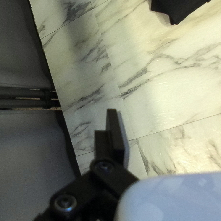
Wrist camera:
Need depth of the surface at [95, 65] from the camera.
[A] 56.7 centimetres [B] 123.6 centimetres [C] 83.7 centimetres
[A] 56.7 centimetres
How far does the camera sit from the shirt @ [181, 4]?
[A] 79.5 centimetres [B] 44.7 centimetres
[B] 44.7 centimetres
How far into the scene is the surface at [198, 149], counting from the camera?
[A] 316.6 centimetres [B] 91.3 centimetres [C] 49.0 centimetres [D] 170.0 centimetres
[C] 49.0 centimetres
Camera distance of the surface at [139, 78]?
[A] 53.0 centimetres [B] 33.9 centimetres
[A] 53.0 centimetres
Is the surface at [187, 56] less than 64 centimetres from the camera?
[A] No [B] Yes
[B] Yes
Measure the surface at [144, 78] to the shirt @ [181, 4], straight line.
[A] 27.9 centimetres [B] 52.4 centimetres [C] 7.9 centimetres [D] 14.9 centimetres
[D] 14.9 centimetres
